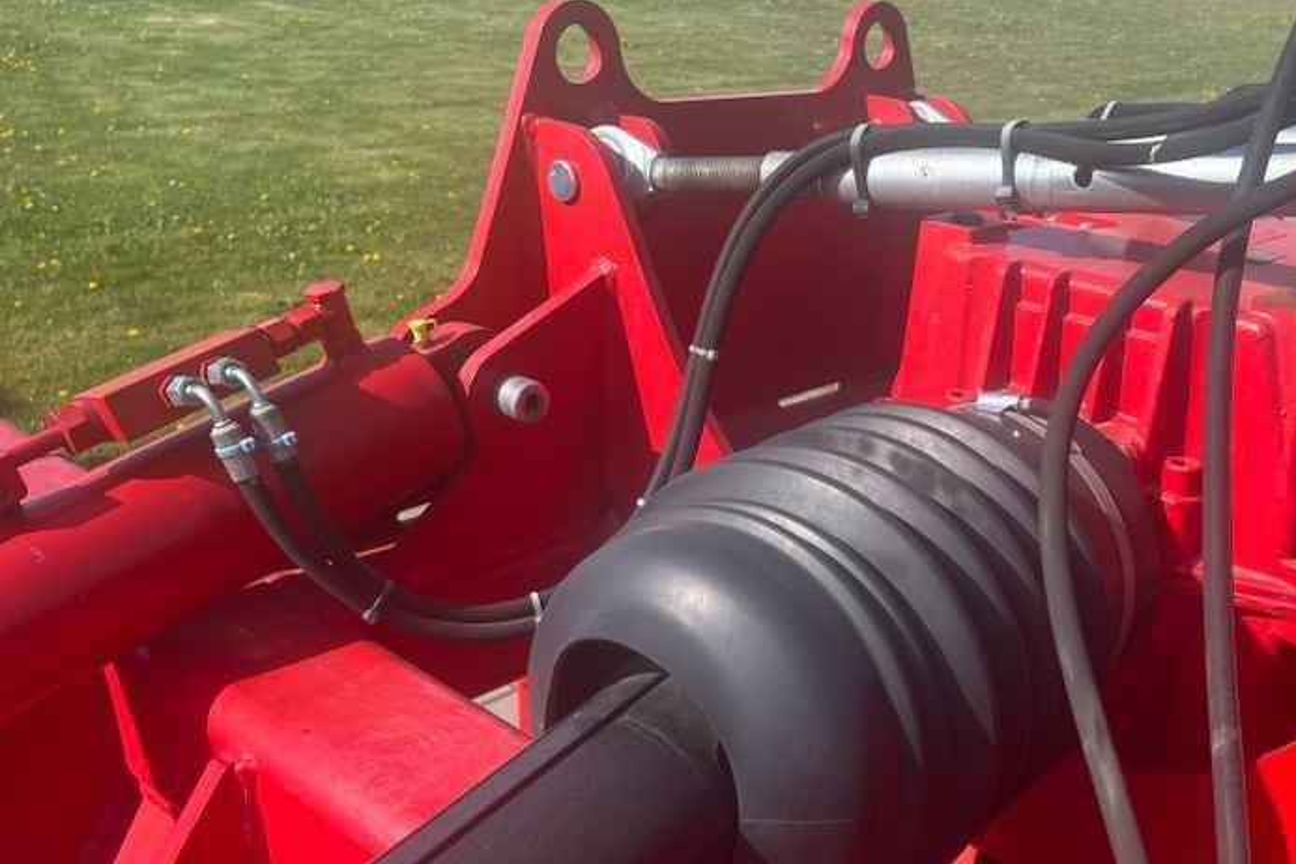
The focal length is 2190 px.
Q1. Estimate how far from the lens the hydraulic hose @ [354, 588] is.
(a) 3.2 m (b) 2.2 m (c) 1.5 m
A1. (c)

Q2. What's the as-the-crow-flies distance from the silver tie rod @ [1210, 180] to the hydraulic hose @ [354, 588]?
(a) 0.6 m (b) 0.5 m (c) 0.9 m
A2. (a)

